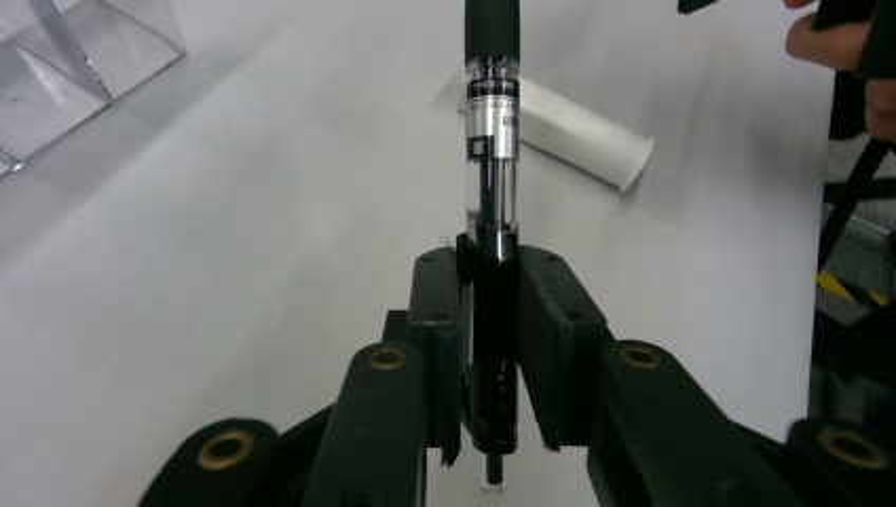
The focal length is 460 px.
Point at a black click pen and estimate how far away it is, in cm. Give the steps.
Pixel: (487, 248)
Opposite edges: (459, 245), (516, 246)
Size in the image = sqrt((516 - 459)^2 + (246 - 245)^2) = 57 px
Physical size ≈ 1.1 cm
Depth = focal length * physical size / size in the image = 460 * 1.1 / 57 = 8.9 cm
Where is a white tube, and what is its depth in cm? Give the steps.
Pixel: (561, 127)
Opposite edges: (565, 160), (588, 110)
Size in the image = sqrt((588 - 565)^2 + (160 - 110)^2) = 55 px
Physical size ≈ 2.4 cm
Depth = focal length * physical size / size in the image = 460 * 2.4 / 55 = 20.1 cm
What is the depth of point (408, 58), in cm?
23.6
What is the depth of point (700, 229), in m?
0.217
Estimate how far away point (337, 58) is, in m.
0.227
